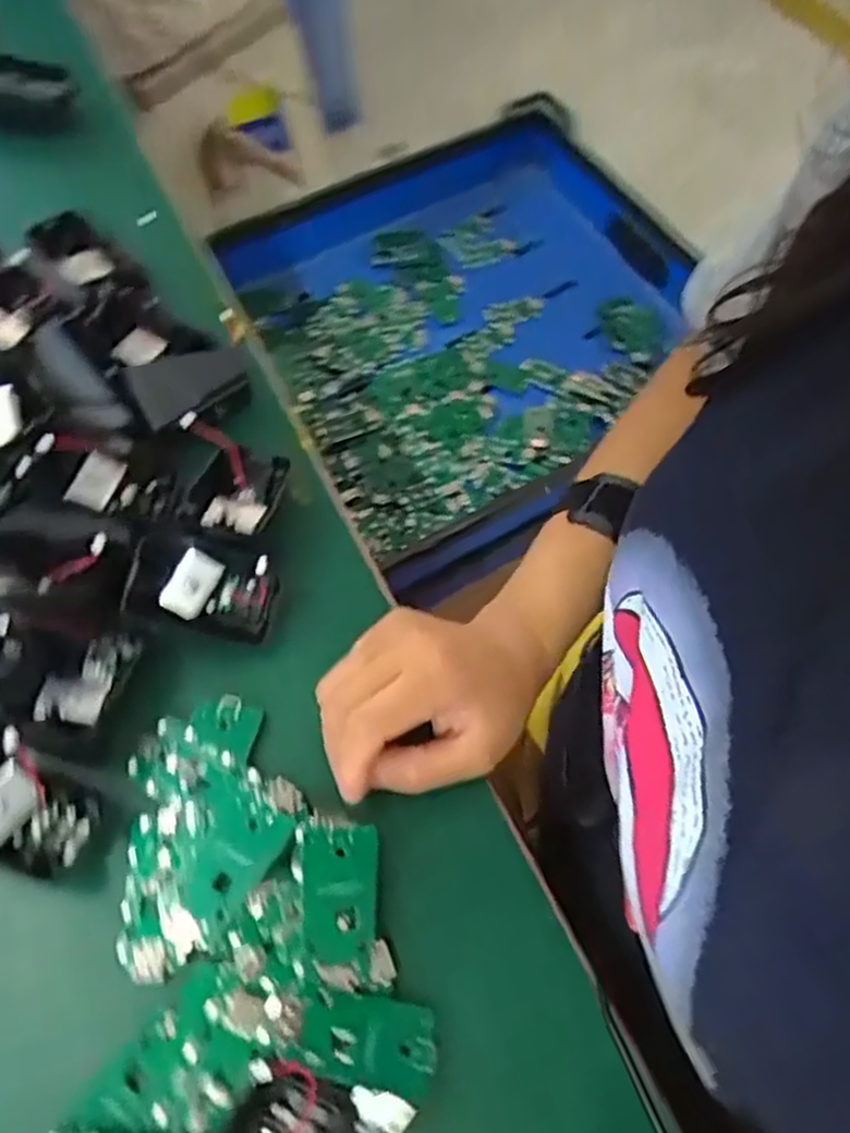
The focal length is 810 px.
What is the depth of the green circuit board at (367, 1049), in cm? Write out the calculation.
Opposite edges: (302, 1019), (437, 1063)
Real size ≈ 5.5 cm
Size in the image = √((437 - 302)² + (1063 - 1019)²) = 142 px
Depth = focal length · real size / size in the image = 810 · 5.5 / 142 = 31.4 cm
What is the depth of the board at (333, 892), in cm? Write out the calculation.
Opposite edges: (338, 824), (338, 965)
Real size ≈ 5.8 cm
Size in the image = 965 - 824 = 141 px
Depth = focal length · real size / size in the image = 810 · 5.8 / 141 = 33.3 cm
